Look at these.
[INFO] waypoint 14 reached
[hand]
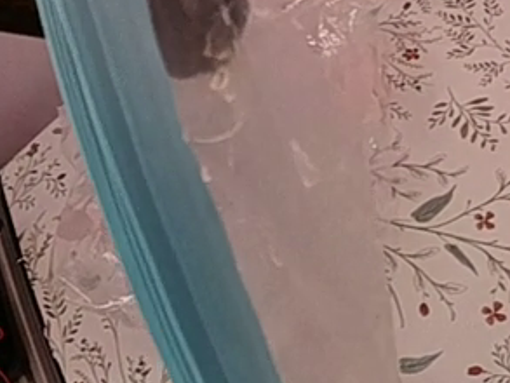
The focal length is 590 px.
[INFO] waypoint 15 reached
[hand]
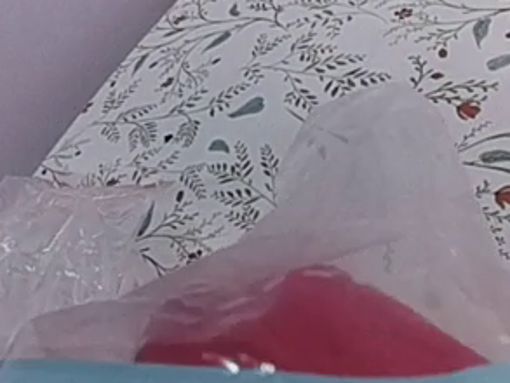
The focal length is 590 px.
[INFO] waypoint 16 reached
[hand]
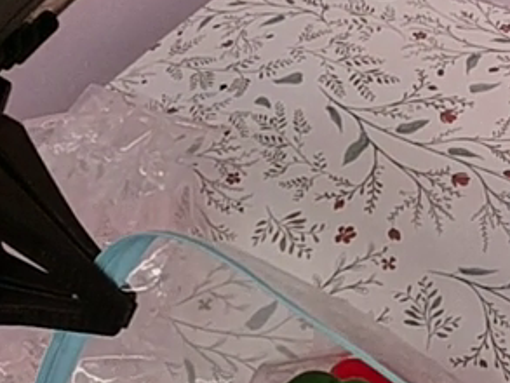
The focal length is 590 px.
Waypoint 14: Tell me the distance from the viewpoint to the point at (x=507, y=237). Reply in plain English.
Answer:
The camera's distance to the point at (x=507, y=237) comes out to 0.335 m.
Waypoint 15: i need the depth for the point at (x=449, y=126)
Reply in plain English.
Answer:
The depth of the point at (x=449, y=126) is 0.357 m.
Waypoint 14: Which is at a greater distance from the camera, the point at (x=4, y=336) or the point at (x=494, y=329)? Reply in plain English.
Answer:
Looking at the point at (x=4, y=336) and the point at (x=494, y=329), the one further back is the point at (x=4, y=336).
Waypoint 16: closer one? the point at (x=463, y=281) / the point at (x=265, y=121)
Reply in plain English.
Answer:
Weighing the point at (x=463, y=281) against the point at (x=265, y=121) for camera distance, the nearer is the point at (x=463, y=281).
